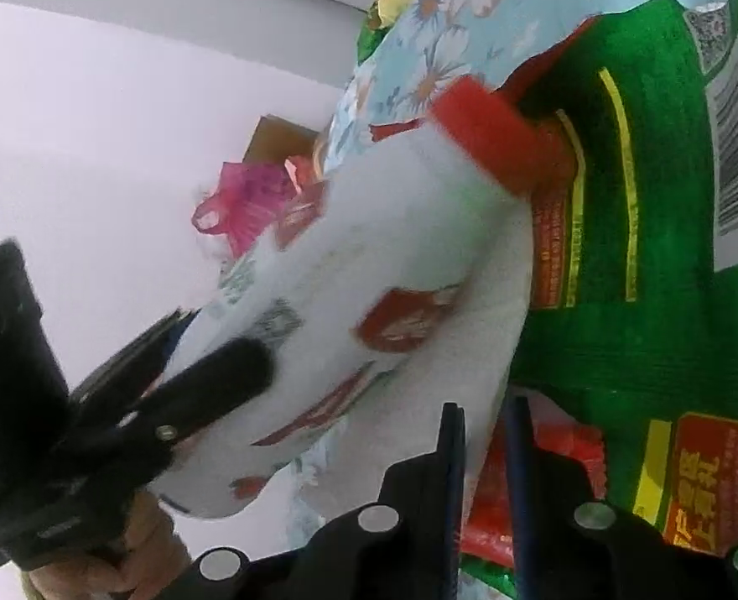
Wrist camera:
Guess how far the surface at [598, 180] is from the lens. (Unit: cm)
=> That's 12.0 cm.
Compute the depth of the surface at [303, 265] in camera coordinates. (Unit: cm)
=> It's roughly 13.8 cm from the lens.
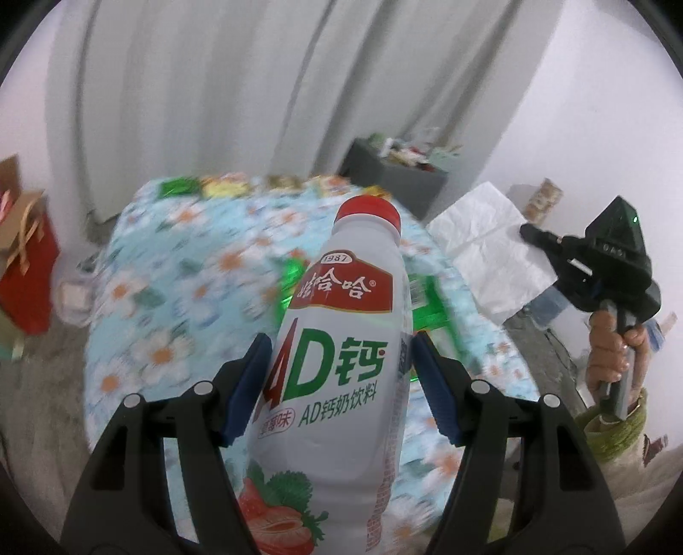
Guess how far the surface at [235, 418] is from the lens. (Unit: cm)
=> That's 6.8 cm.
Compute the depth of the surface at [252, 480] in camera coordinates. (Unit: cm)
=> It's roughly 6.7 cm from the lens.
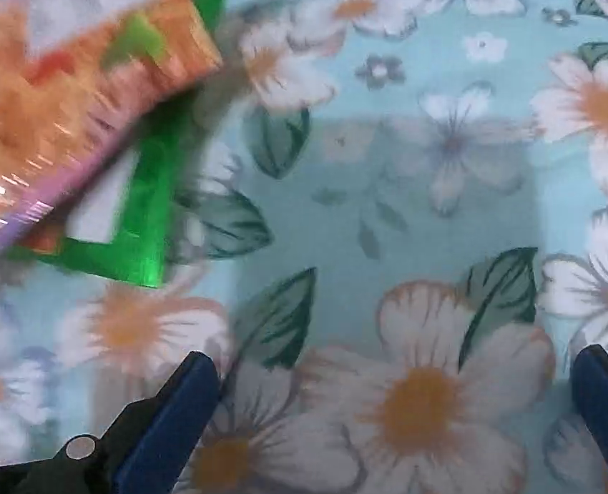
Guess how far the surface at [601, 415] is from the lens. (Unit: cm)
=> That's 7.5 cm.
Compute the depth of the surface at [435, 173] in camera coordinates. (Unit: cm)
=> It's roughly 12.7 cm from the lens.
